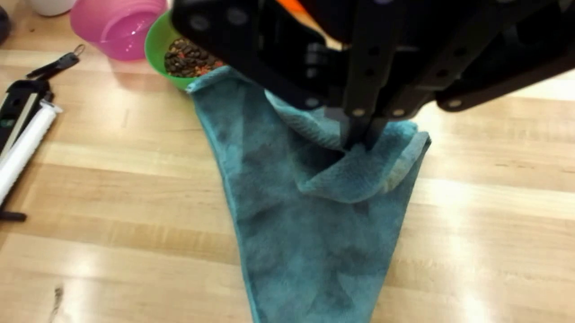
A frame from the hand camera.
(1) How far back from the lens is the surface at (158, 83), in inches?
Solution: About 12.4 in
